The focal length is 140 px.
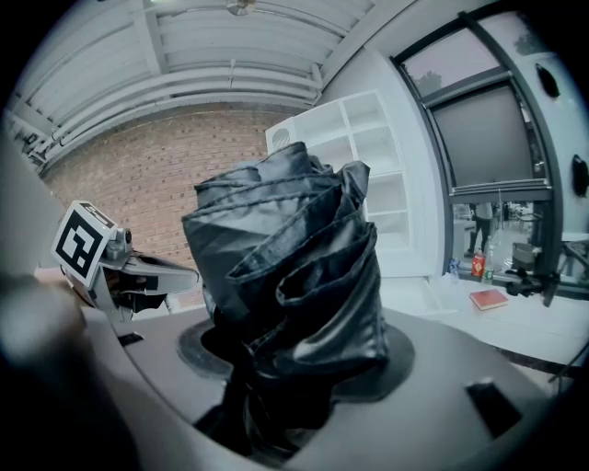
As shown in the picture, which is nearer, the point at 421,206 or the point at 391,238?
the point at 421,206

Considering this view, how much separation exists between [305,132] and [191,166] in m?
1.137

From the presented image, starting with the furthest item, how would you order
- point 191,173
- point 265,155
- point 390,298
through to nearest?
point 265,155 > point 191,173 > point 390,298

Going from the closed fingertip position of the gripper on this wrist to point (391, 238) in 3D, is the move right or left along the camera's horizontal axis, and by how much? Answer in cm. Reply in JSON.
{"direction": "right", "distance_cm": 75.2}

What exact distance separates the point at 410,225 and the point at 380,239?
0.927ft

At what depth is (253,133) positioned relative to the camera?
1.297m

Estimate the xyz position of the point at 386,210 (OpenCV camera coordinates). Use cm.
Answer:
(70.2, -18.1, 96.3)

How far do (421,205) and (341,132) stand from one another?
0.854m

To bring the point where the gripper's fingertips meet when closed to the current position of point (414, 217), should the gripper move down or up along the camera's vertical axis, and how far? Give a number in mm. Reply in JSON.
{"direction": "up", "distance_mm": 153}

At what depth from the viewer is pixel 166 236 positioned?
3.384 ft

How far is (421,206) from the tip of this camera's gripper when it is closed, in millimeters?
1036

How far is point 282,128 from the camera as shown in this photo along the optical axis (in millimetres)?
1014

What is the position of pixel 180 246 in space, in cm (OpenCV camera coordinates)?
(-107.7, 11.9, 109.3)

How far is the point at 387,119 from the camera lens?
2.135 feet

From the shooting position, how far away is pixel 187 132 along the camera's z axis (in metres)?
1.029

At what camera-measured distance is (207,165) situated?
1149 mm

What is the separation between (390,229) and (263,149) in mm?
1451

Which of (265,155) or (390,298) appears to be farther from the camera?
(265,155)

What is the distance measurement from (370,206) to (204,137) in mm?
1706

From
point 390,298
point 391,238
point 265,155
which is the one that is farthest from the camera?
point 265,155

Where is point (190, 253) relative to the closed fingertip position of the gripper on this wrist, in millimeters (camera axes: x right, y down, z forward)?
(-990, 136, 1024)

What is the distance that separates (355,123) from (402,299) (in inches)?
49.84

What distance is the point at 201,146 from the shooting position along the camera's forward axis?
1.105 m

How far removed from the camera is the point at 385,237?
986 millimetres

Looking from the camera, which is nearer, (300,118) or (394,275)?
(394,275)

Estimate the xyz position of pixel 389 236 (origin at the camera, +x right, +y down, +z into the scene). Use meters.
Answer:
(0.740, 0.027, 0.974)

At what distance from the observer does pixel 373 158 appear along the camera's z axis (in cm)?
92.8
